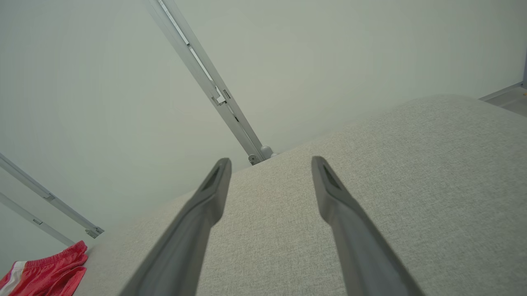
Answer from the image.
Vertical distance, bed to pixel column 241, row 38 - 9.5 in.
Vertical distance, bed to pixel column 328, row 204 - 6.4 in.
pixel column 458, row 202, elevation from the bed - 0.0 in.
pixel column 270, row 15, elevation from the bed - 10.1 in.
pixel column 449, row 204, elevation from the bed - 0.0 in.
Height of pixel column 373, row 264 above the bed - 6.4 in.
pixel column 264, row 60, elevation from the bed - 6.1 in.
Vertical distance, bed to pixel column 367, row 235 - 6.4 in.
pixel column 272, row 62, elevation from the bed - 5.4 in.
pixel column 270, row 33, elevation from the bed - 8.4 in.
